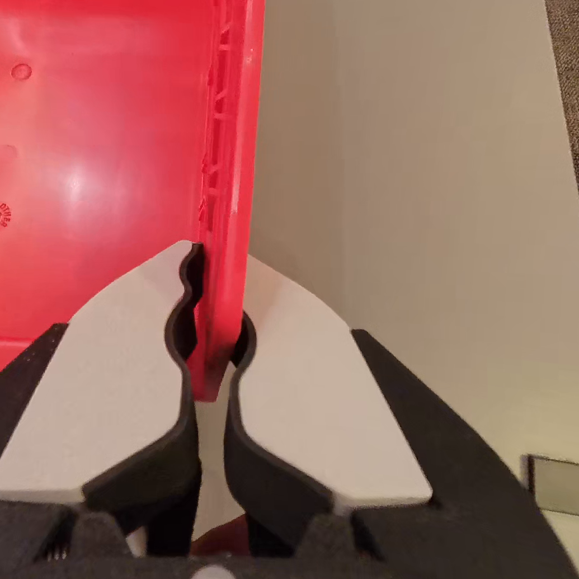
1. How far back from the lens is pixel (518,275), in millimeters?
214 millimeters
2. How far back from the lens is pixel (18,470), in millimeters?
60 millimeters
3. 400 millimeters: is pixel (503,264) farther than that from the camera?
No
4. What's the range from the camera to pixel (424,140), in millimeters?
225 millimeters
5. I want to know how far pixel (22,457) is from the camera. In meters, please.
0.061 meters
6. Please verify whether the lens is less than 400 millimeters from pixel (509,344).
Yes
